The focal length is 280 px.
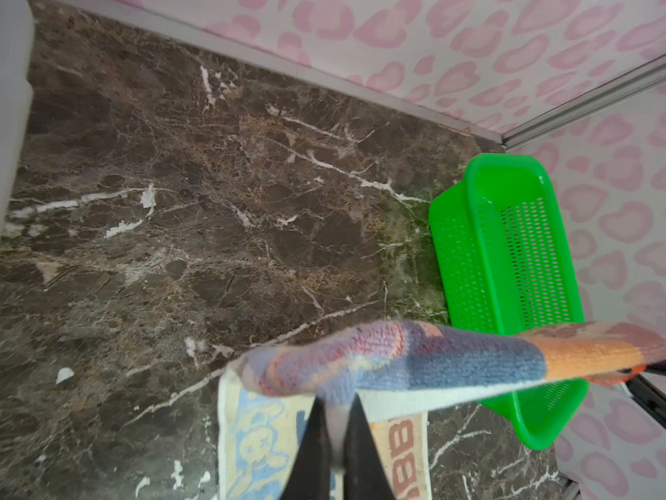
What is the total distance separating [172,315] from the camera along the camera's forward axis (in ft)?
0.82

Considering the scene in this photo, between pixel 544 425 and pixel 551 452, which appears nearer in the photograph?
pixel 544 425

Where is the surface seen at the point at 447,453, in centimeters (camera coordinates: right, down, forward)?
(16.7, 27.7, 40.7)

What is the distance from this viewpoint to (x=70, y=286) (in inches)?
8.61

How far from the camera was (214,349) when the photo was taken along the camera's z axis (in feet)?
0.87

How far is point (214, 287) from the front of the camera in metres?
0.27

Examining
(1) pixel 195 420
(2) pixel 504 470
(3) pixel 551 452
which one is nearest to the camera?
(1) pixel 195 420

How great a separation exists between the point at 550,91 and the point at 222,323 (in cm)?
66.3

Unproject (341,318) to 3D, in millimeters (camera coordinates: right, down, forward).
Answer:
(11, 78, 343)

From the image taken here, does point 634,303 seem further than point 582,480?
No

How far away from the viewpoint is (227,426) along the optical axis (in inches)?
10.10

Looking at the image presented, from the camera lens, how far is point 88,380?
216mm

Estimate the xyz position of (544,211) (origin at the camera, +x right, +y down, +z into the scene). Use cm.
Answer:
(37.5, -6.3, 49.5)

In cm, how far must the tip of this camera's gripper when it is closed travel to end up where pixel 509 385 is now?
7.2

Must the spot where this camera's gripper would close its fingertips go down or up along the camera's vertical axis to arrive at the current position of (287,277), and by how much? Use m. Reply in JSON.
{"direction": "up", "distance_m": 0.022}

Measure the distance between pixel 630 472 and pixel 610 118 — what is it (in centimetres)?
63.5

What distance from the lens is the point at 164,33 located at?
28.2 cm

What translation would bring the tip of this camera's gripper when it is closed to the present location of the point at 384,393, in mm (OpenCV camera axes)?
(18, -4, 4)

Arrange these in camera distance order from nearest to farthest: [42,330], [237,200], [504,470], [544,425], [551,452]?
[42,330] < [237,200] < [544,425] < [504,470] < [551,452]

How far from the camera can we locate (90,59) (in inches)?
9.66

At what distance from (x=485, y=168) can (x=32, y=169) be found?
48.5 centimetres

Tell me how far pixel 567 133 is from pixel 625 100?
0.09 meters

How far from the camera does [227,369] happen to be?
0.26 meters

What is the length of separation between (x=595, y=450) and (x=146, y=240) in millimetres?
871

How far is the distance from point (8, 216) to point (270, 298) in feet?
0.68

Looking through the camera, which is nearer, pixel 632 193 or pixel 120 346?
pixel 120 346

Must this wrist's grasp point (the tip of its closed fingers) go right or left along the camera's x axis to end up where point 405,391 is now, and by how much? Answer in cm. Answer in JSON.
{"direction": "right", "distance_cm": 2.6}
